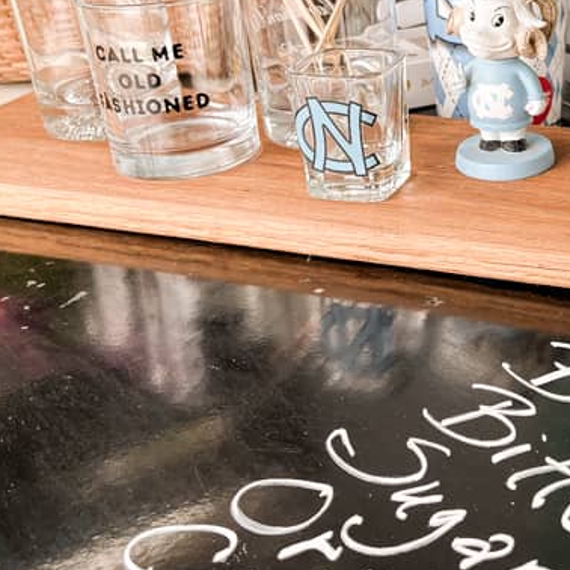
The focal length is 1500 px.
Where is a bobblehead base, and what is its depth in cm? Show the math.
Pixel: (505, 159)
Endpoints: (457, 162), (555, 157)
Apparent size = sqrt((555 - 457)^2 + (162 - 157)^2) = 98 px
True size: about 5.8 cm
Distance = focal length * true size / apparent size = 1500 * 5.8 / 98 = 88.8 cm
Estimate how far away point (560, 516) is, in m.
0.635
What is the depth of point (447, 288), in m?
0.803
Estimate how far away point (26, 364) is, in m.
0.748
